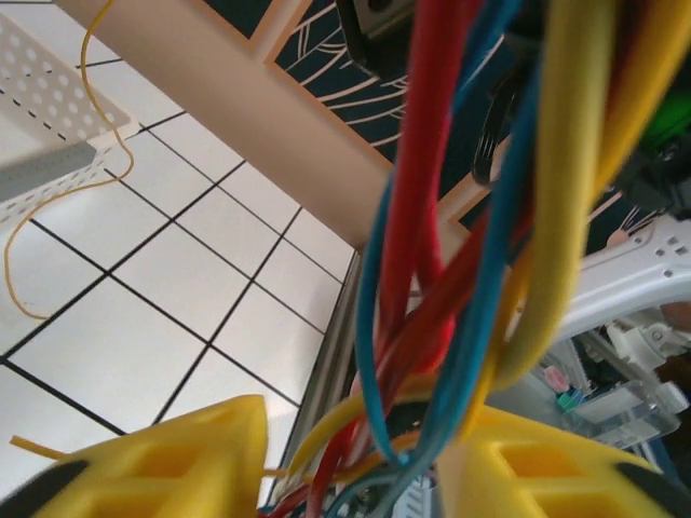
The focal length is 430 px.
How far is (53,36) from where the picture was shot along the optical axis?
49.0 centimetres

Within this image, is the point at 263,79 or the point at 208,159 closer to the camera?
the point at 208,159

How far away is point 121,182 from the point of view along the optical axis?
0.416 meters

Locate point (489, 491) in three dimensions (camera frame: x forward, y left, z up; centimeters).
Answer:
(6.7, -2.3, -3.6)

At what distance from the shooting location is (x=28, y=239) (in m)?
0.319

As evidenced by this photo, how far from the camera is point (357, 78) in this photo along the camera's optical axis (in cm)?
57.4

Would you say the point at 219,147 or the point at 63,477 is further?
the point at 219,147

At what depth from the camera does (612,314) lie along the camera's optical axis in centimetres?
33.7

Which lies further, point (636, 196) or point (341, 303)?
point (341, 303)

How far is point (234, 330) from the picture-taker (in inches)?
15.41

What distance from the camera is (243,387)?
1.175 feet

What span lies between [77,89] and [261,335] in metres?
0.264

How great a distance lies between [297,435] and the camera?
0.362 meters

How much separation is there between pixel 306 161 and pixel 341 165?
0.055 metres

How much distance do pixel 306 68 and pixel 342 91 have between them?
58 mm

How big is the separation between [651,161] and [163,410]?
0.319m

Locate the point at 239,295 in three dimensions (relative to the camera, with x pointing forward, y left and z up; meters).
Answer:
(0.423, 0.103, -0.033)
